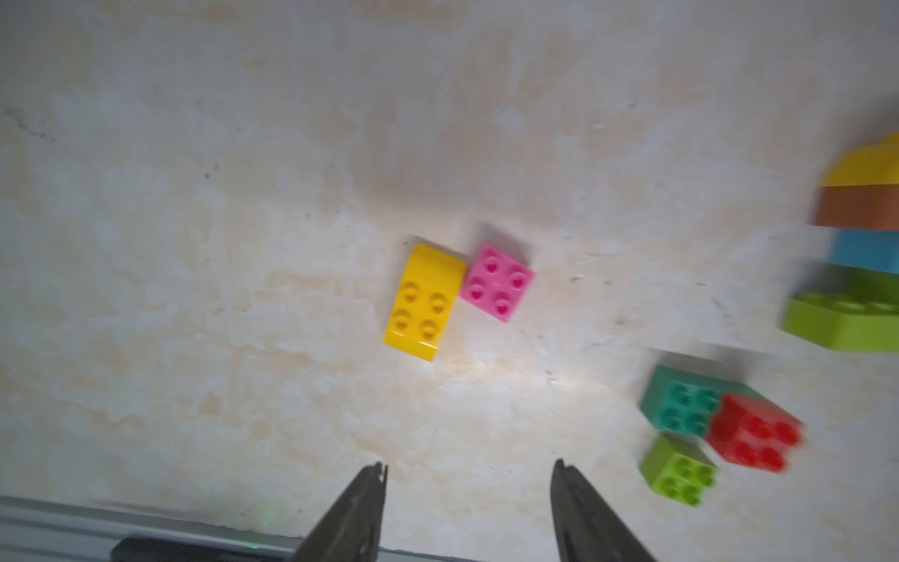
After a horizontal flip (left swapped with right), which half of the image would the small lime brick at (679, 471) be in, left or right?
Left
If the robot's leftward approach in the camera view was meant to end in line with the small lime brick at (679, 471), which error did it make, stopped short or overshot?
Overshot
